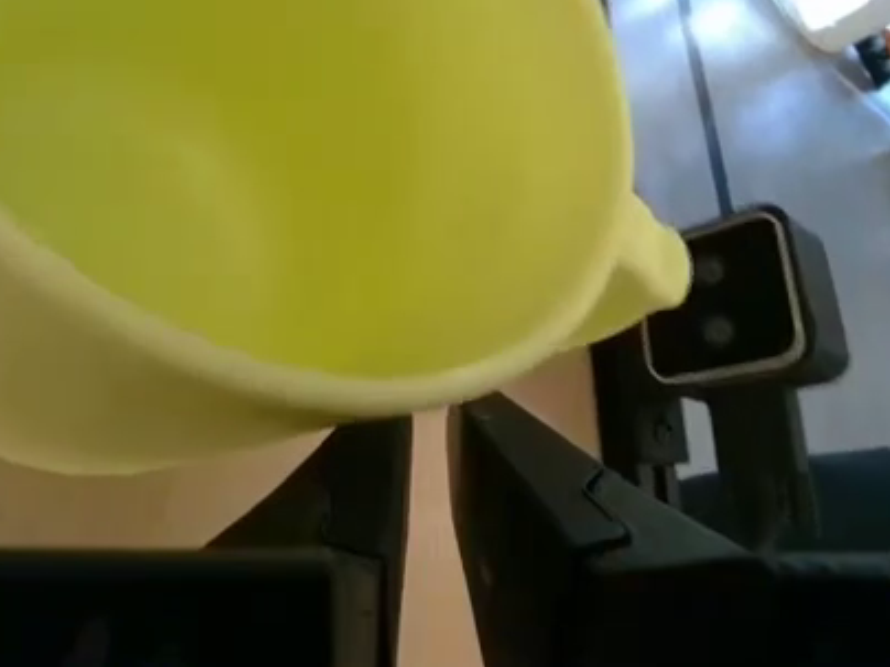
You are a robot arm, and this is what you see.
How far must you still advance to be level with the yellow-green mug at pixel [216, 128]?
4.8 cm in the pointing direction.
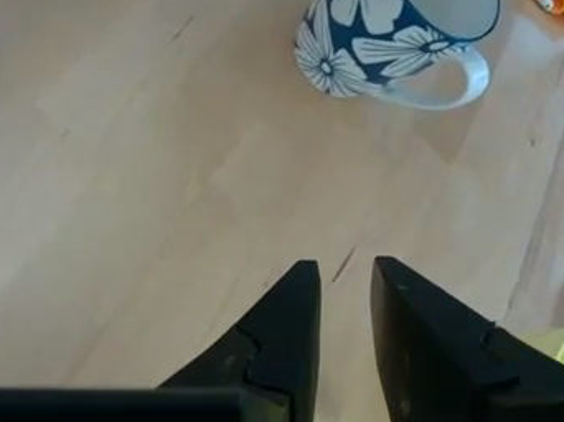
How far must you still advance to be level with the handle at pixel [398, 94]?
23.9 cm in the pointing direction.
